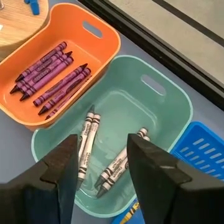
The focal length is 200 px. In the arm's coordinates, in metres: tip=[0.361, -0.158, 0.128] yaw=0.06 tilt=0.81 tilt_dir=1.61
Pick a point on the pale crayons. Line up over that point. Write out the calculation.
Pale crayons: at (86, 140)
Going straight down, the gripper lands at: (90, 177)
Error right in the picture ≈ -0.005 m
Error up in the picture ≈ 0.041 m
Picture right, in the arm's axes = (cos(yaw), sin(yaw)) = (cos(0.06), sin(0.06)) = (0.998, 0.060)
Picture up, in the arm's axes = (-sin(yaw), cos(yaw)) = (-0.060, 0.998)
Move = error right × picture right + error up × picture up = -0.005 × (0.998, 0.060) + 0.041 × (-0.060, 0.998) = (-0.007, 0.041) m
New position = tip + move = (0.361, -0.158) + (-0.007, 0.041) = (0.354, -0.117) m
Distance to move = √((-0.007)² + 0.041²) = 0.042 m
Lined up before the move (within 0.02 m)? 0.042 ≥ 0.02, so no
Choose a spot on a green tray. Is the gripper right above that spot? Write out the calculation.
Green tray: at (112, 140)
Going straight down, the gripper lands at: (90, 177)
Error right in the picture ≈ 0.028 m
Error up in the picture ≈ 0.044 m
Picture right, in the arm's axes = (cos(yaw), sin(yaw)) = (cos(0.06), sin(0.06)) = (0.998, 0.060)
Picture up, in the arm's axes = (-sin(yaw), cos(yaw)) = (-0.060, 0.998)
Move = error right × picture right + error up × picture up = 0.028 × (0.998, 0.060) + 0.044 × (-0.060, 0.998) = (0.025, 0.046) m
New position = tip + move = (0.361, -0.158) + (0.025, 0.046) = (0.386, -0.112) m
Distance to move = √(0.025² + 0.046²) = 0.052 m
Lined up (within 0.02 m)? 0.052 ≥ 0.02, so no
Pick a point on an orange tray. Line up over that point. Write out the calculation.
Orange tray: at (81, 46)
Going straight down, the gripper lands at: (90, 177)
Error right in the picture ≈ -0.012 m
Error up in the picture ≈ 0.178 m
Picture right, in the arm's axes = (cos(yaw), sin(yaw)) = (cos(0.06), sin(0.06)) = (0.998, 0.060)
Picture up, in the arm's axes = (-sin(yaw), cos(yaw)) = (-0.060, 0.998)
Move = error right × picture right + error up × picture up = -0.012 × (0.998, 0.060) + 0.178 × (-0.060, 0.998) = (-0.023, 0.177) m
New position = tip + move = (0.361, -0.158) + (-0.023, 0.177) = (0.338, 0.019) m
Distance to move = √((-0.023)² + 0.177²) = 0.178 m
Lined up before the move (within 0.02 m)? 0.178 ≥ 0.02, so no
